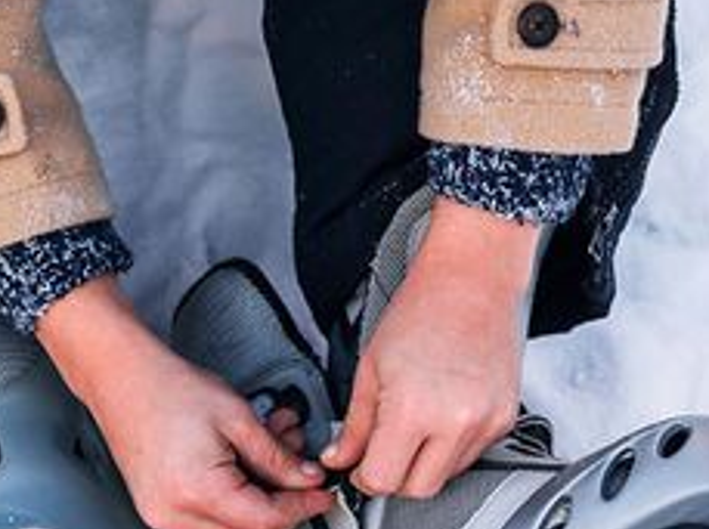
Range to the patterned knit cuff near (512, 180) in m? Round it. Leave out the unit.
1.6
